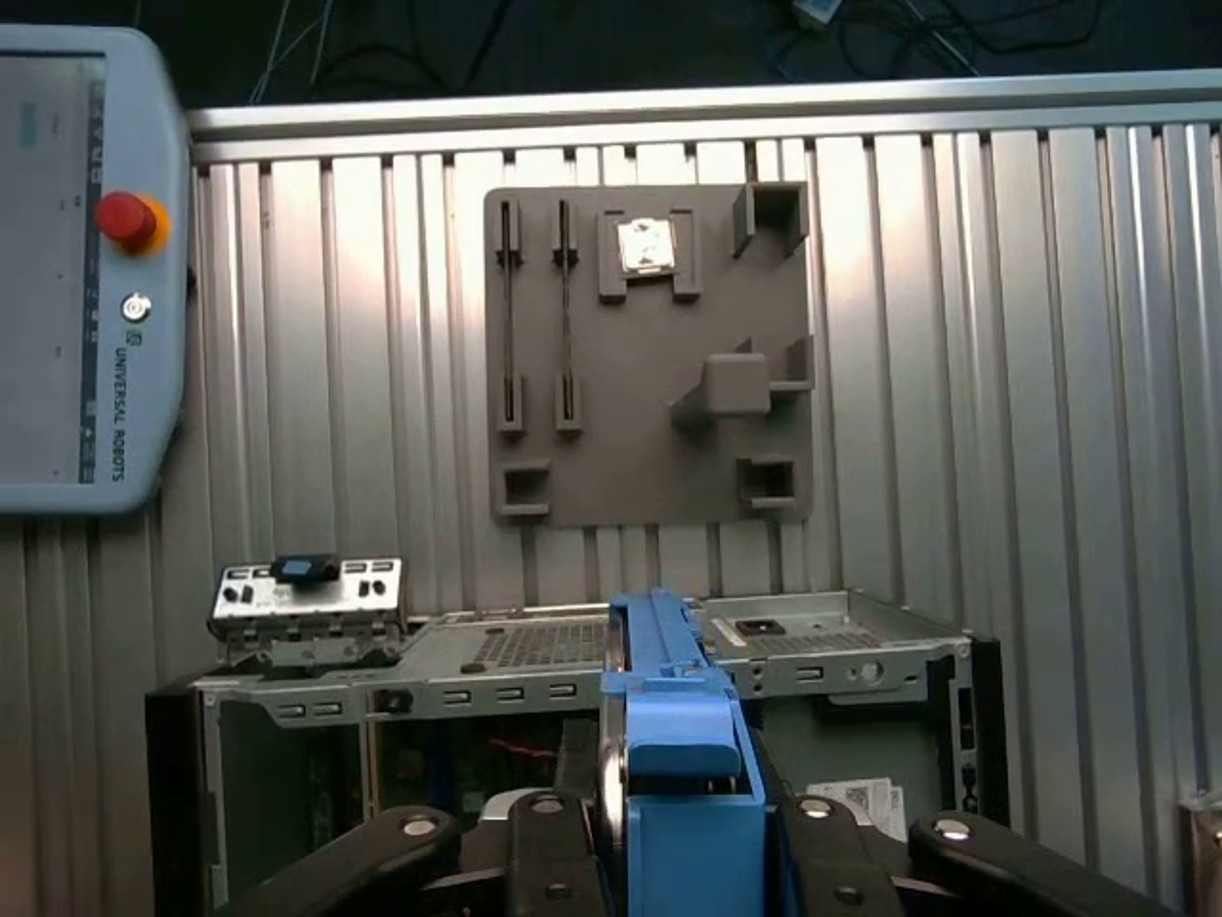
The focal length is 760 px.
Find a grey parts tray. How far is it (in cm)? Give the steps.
Position in the image: (652, 373)
Endpoints: (646, 188), (653, 523)
Span in pixels = √((653 − 646)² + (523 − 188)²) = 335 px
Actual span ≈ 21.4 cm
Depth = focal length × actual span ÷ span in pixels = 760 × 21.4 ÷ 335 = 48.5 cm
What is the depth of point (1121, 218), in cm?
50.5
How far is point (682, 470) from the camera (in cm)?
48.4
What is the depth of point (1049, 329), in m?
0.500
